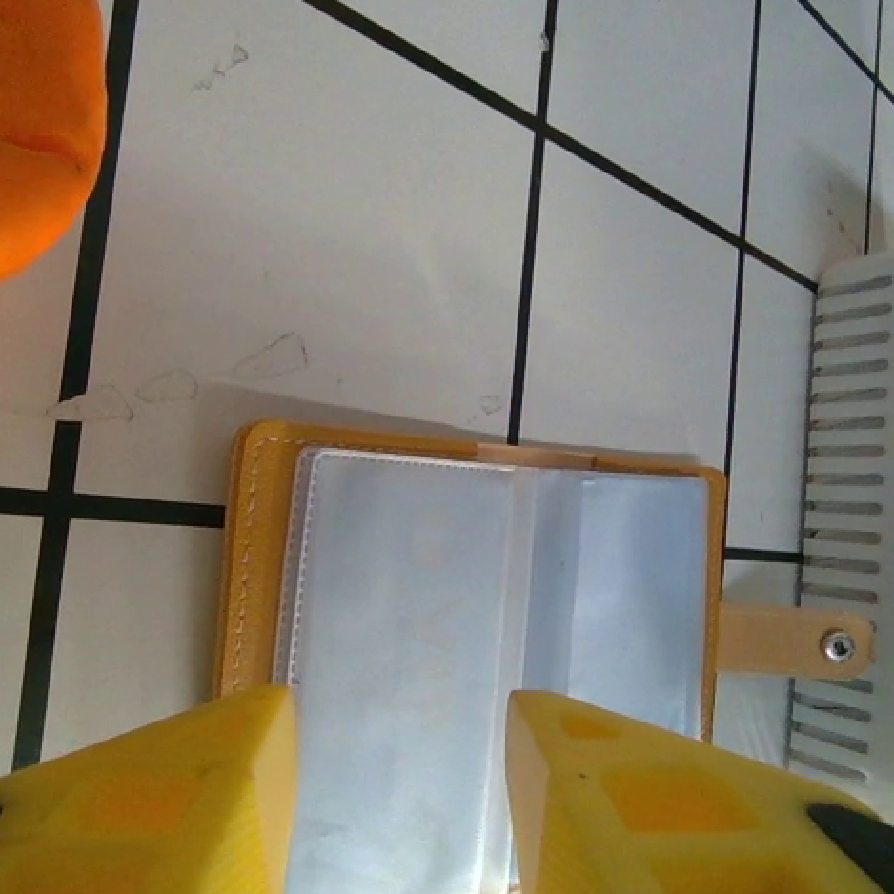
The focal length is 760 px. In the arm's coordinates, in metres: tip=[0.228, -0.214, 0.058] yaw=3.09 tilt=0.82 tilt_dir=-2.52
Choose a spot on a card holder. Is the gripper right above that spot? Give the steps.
Card holder: at (467, 563)
Spot straight below the gripper: (228, 653)
Error right in the picture ≈ 0.054 m
Error up in the picture ≈ 0.011 m
Picture right, in the arm's axes = (cos(yaw), sin(yaw)) = (cos(3.09), sin(3.09)) = (-0.999, 0.052)
Picture up, in the arm's axes = (-sin(yaw), cos(yaw)) = (-0.052, -0.999)
Move = error right × picture right + error up × picture up = 0.054 × (-0.999, 0.052) + 0.011 × (-0.052, -0.999) = (-0.055, -0.008) m
Target = tip + move = (0.228, -0.214) + (-0.055, -0.008) = (0.173, -0.222) m
Length of the move = √((-0.055)² + (-0.008)²) = 0.056 m
Lined up (within 0.02 m)? 0.056 ≥ 0.02, so no
